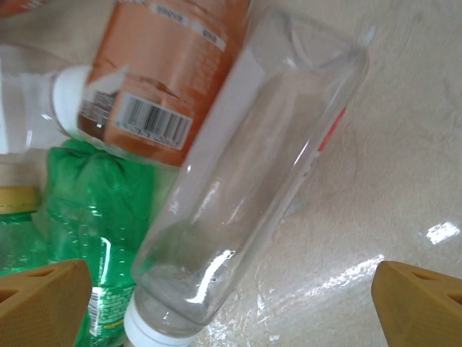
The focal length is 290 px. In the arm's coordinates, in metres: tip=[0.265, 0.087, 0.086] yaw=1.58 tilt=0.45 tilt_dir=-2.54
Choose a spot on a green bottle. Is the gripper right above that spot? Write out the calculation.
Green bottle: at (23, 245)
Going straight down, the gripper lands at: (240, 258)
Gap right in the picture ≈ -0.150 m
Gap up in the picture ≈ -0.022 m (measured in the arm's xy plane; from this camera angle, the point appears above the landing spot)
Picture right, in the arm's axes = (cos(yaw), sin(yaw)) = (cos(1.58), sin(1.58)) = (-0.009, 1.000)
Picture up, in the arm's axes = (-sin(yaw), cos(yaw)) = (-1.000, -0.009)
Move = gap right · picture right + gap up · picture up = -0.150 · (-0.009, 1.000) + (-0.022) · (-1.000, -0.009) = (0.023, -0.150) m
Target = tip + move = (0.265, 0.087) + (0.023, -0.150) = (0.288, -0.063) m
Length of the move = √(0.023² + (-0.150)²) = 0.152 m
Lined up (within 0.02 m)? 0.152 ≥ 0.02, so no
